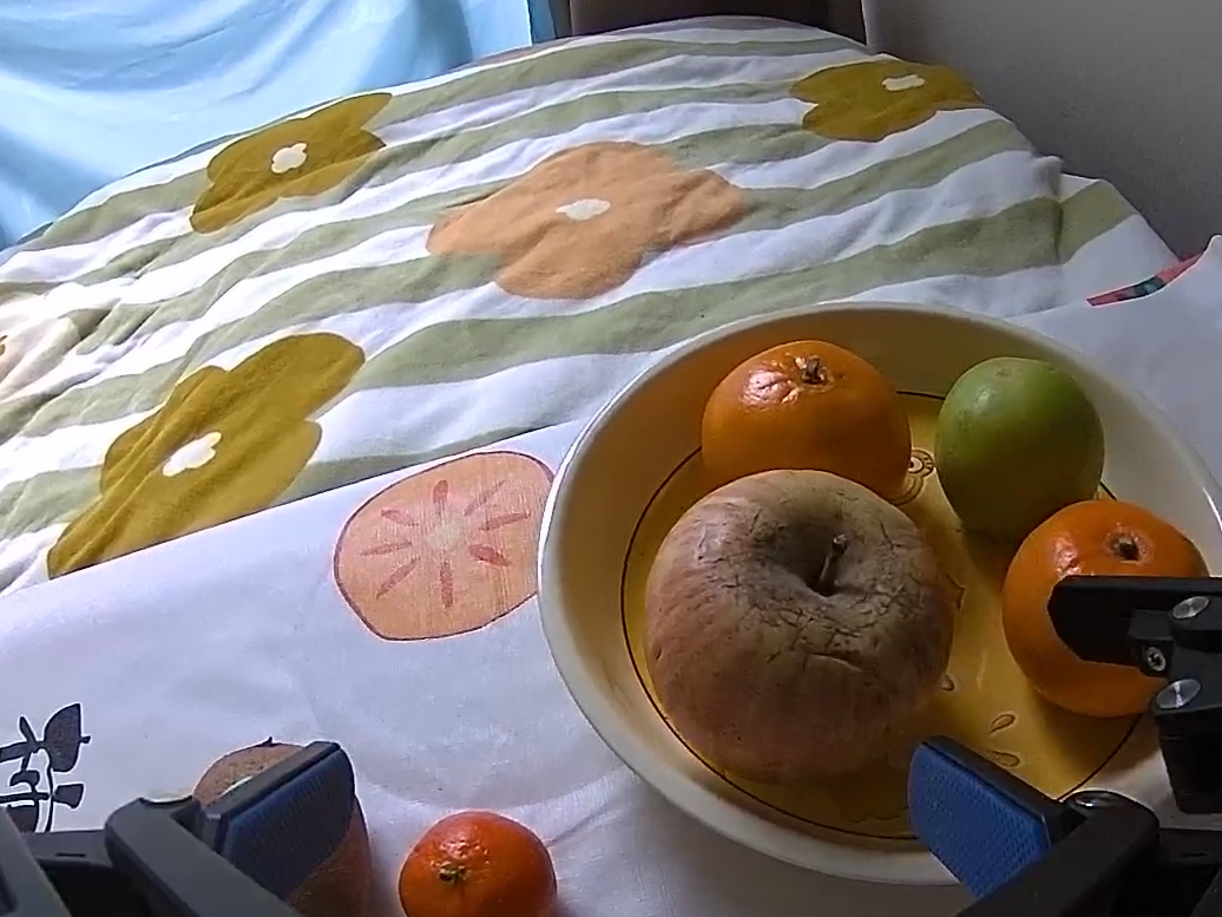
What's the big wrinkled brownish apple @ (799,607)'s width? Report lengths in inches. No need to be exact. ~3 in.
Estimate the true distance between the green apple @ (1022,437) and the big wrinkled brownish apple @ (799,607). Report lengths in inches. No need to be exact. ~4 in.
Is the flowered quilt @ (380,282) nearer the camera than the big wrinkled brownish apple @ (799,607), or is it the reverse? The big wrinkled brownish apple.
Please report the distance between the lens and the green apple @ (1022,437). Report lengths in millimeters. ~227 mm.
